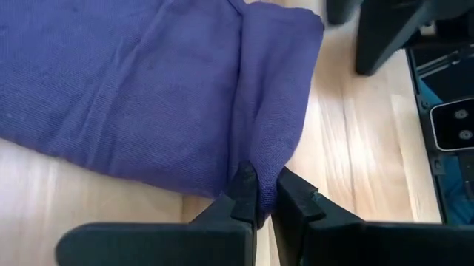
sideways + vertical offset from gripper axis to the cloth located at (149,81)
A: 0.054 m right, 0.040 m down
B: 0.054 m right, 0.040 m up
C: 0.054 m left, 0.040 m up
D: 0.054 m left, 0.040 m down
C
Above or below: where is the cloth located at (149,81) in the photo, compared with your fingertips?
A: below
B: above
B
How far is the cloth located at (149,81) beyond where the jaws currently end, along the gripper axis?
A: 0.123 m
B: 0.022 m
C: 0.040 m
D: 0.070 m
B
